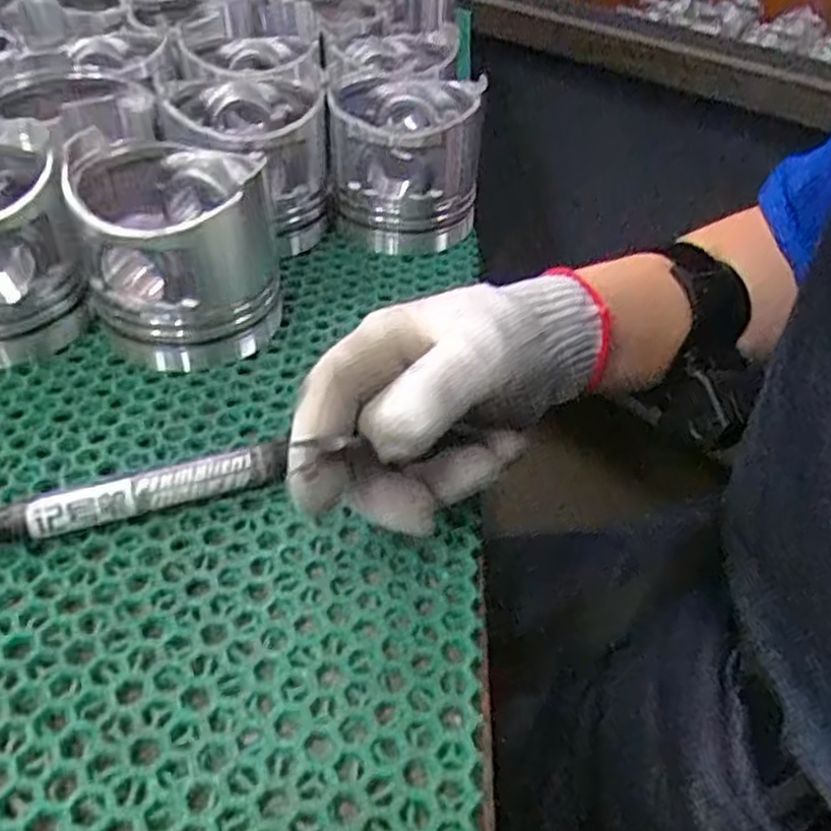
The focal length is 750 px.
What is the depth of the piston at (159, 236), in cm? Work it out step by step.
Edge pixels: (168, 142), (168, 372)
Actual span: about 11.2 cm
Span in the image = 372 - 142 = 230 px
Depth = focal length * actual span / span in the image = 750 * 11.2 / 230 = 36.5 cm
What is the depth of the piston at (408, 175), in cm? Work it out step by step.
Edge pixels: (407, 78), (407, 254)
Actual span: about 10.7 cm
Span in the image = 254 - 78 = 176 px
Depth = focal length * actual span / span in the image = 750 * 10.7 / 176 = 45.6 cm
